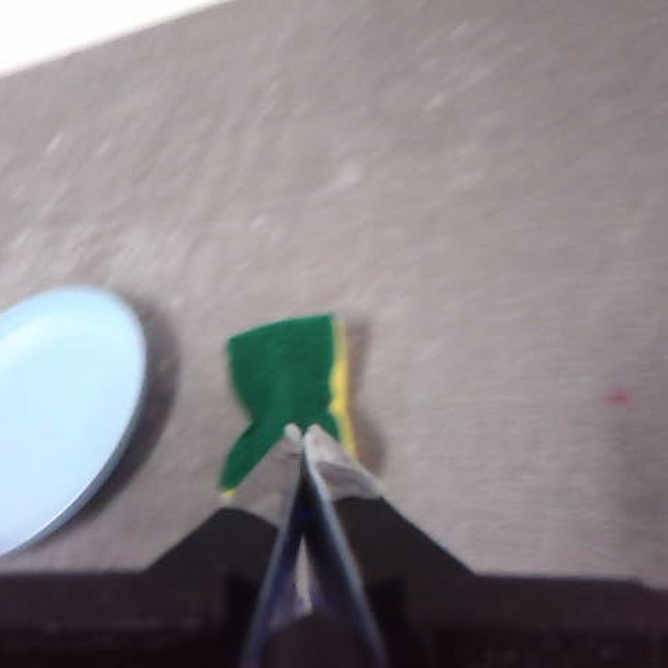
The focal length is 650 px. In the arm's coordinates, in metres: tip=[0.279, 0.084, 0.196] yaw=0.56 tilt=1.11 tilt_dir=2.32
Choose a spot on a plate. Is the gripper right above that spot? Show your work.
Plate: at (20, 417)
Going straight down, the gripper lands at: (460, 661)
Offset right in the image ≈ -0.276 m
Offset up in the image ≈ 0.173 m
Image right, in the arm's axes = (cos(yaw), sin(yaw)) = (cos(0.56), sin(0.56)) = (0.847, 0.531)
Image up, in the arm's axes = (-sin(yaw), cos(yaw)) = (-0.531, 0.847)
Move = offset right × image right + offset up × image up = -0.276 × (0.847, 0.531) + 0.173 × (-0.531, 0.847) = (-0.326, 0.000) m
New position = tip + move = (0.279, 0.084) + (-0.326, 0.000) = (-0.047, 0.084) m
Length of the move = √((-0.326)² + 0.000²) = 0.326 m
Lined up (within 0.02 m)? 0.326 ≥ 0.02, so no
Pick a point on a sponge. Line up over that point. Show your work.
Sponge: at (285, 391)
Going straight down, the gripper lands at: (460, 661)
Offset right in the image ≈ -0.067 m
Offset up in the image ≈ 0.126 m
Image right, in the arm's axes = (cos(yaw), sin(yaw)) = (cos(0.56), sin(0.56)) = (0.847, 0.531)
Image up, in the arm's axes = (-sin(yaw), cos(yaw)) = (-0.531, 0.847)
Move = offset right × image right + offset up × image up = -0.067 × (0.847, 0.531) + 0.126 × (-0.531, 0.847) = (-0.124, 0.071) m
New position = tip + move = (0.279, 0.084) + (-0.124, 0.071) = (0.155, 0.155) m
Length of the move = √((-0.124)² + 0.071²) = 0.143 m
Lined up already (within 0.02 m)? 0.143 ≥ 0.02, so no
